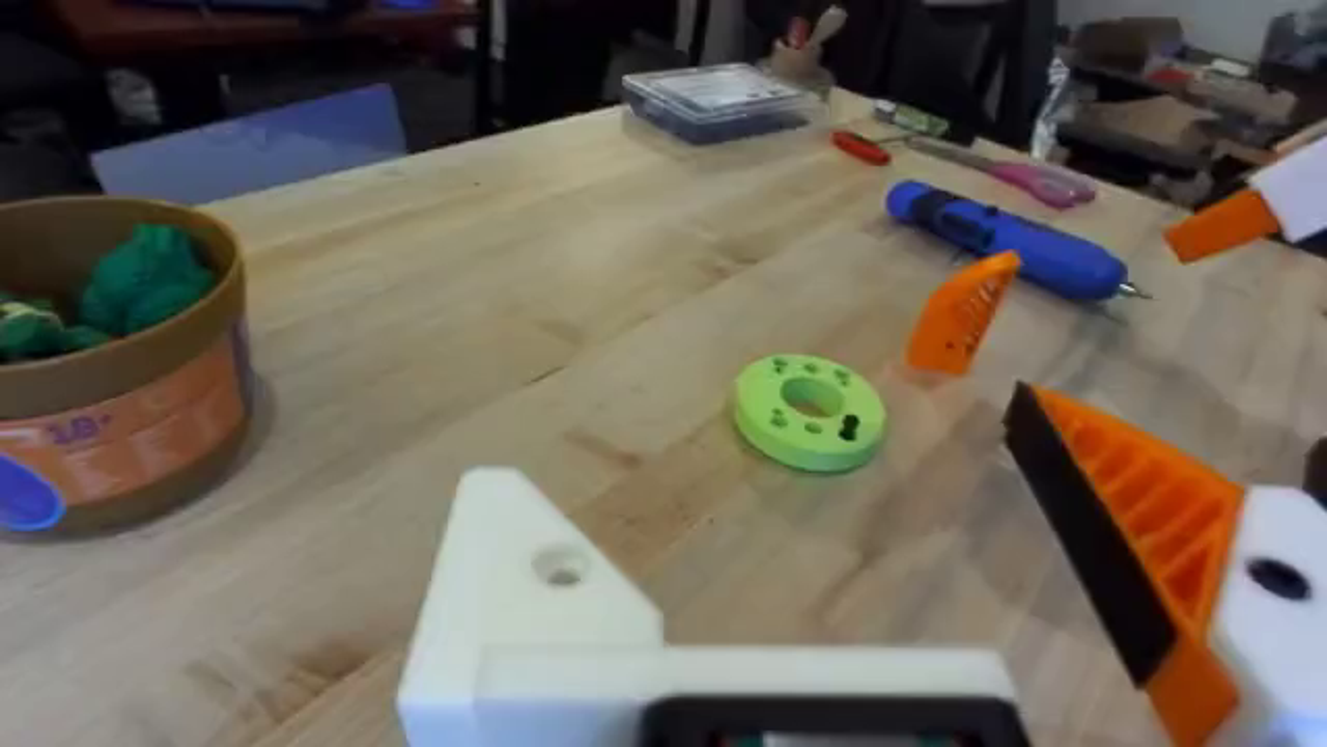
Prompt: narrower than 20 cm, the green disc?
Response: yes

